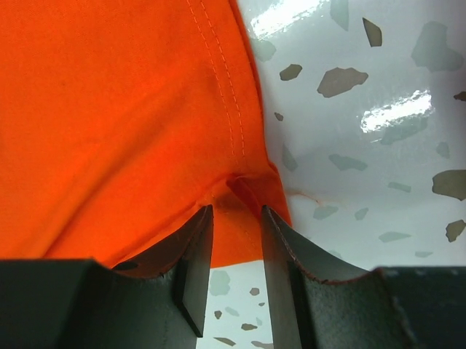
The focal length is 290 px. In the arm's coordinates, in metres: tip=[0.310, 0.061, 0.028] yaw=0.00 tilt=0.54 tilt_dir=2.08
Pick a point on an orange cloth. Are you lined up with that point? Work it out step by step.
Orange cloth: at (109, 109)
Spot straight below the gripper: (242, 202)
Error right in the picture ≈ -0.079 m
Error up in the picture ≈ 0.048 m
Picture right, in the arm's axes = (cos(yaw), sin(yaw)) = (cos(0.00), sin(0.00)) = (1.000, 0.000)
Picture up, in the arm's axes = (-sin(yaw), cos(yaw)) = (0.000, 1.000)
Move = error right · picture right + error up · picture up = -0.079 · (1.000, 0.000) + 0.048 · (0.000, 1.000) = (-0.079, 0.048) m
Target = tip + move = (0.310, 0.061) + (-0.079, 0.048) = (0.231, 0.109) m
Length of the move = √((-0.079)² + 0.048²) = 0.092 m
Lined up (within 0.02 m)? 0.092 ≥ 0.02, so no
